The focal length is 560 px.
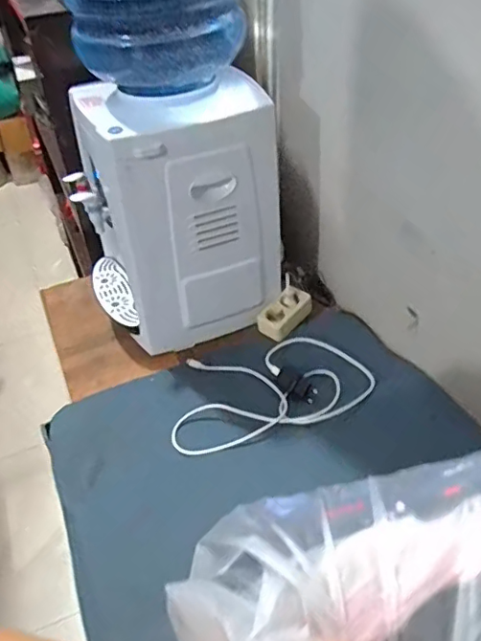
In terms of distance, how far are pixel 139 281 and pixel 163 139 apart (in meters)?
0.282

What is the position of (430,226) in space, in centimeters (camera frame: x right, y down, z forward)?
(29.2, -14.5, 87.1)

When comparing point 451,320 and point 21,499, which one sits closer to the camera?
point 451,320

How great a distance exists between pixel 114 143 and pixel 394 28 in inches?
16.77

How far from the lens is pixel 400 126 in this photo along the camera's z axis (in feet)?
2.787

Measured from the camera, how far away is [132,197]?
88.7 cm

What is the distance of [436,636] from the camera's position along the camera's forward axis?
302mm

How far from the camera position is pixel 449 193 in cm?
82.5

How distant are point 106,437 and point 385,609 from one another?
0.674 metres

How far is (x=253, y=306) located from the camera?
1.082m

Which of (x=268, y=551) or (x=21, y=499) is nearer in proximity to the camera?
(x=268, y=551)

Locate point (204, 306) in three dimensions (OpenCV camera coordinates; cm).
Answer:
(-6.6, -2.5, 103.4)

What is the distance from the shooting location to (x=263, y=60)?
1.144m

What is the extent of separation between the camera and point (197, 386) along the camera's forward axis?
97.3 cm

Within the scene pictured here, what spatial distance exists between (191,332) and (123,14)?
1.726 ft

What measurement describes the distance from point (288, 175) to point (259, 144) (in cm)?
35.7

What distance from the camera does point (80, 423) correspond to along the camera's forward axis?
93.9cm

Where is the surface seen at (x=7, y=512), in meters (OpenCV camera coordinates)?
(-0.693, 0.571, 1.663)

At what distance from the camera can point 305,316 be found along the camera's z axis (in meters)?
1.085

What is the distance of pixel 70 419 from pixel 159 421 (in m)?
0.152

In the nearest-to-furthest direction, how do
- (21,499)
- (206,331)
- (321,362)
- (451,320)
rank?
(451,320), (321,362), (206,331), (21,499)

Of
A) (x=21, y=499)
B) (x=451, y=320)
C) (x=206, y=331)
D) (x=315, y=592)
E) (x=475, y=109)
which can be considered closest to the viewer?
(x=315, y=592)
